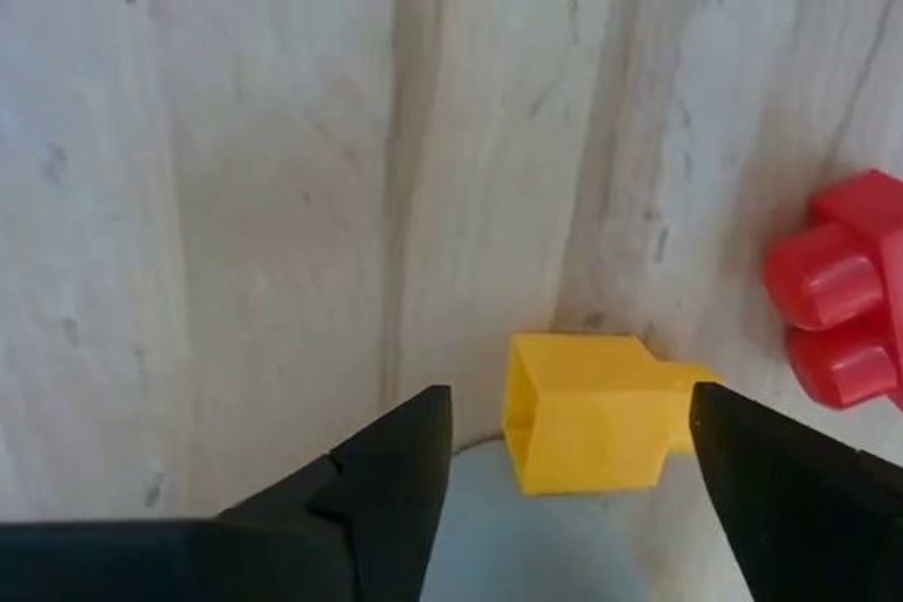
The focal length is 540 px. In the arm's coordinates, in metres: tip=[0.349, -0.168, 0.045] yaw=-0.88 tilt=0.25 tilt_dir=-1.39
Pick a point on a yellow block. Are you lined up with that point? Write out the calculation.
Yellow block: at (589, 415)
Spot straight below the gripper: (517, 301)
Error right in the picture ≈ 0.011 m
Error up in the picture ≈ -0.017 m
Picture right, in the arm's axes = (cos(yaw), sin(yaw)) = (cos(-0.88), sin(-0.88)) = (0.637, -0.771)
Picture up, in the arm's axes = (-sin(yaw), cos(yaw)) = (0.771, 0.637)
Move = error right × picture right + error up × picture up = 0.011 × (0.637, -0.771) + (-0.017) × (0.771, 0.637) = (-0.006, -0.019) m
New position = tip + move = (0.349, -0.168) + (-0.006, -0.019) = (0.343, -0.187) m
Length of the move = √((-0.006)² + (-0.019)²) = 0.01992 m
Lined up (within 0.02 m)? 0.01992 < 0.02, so yes
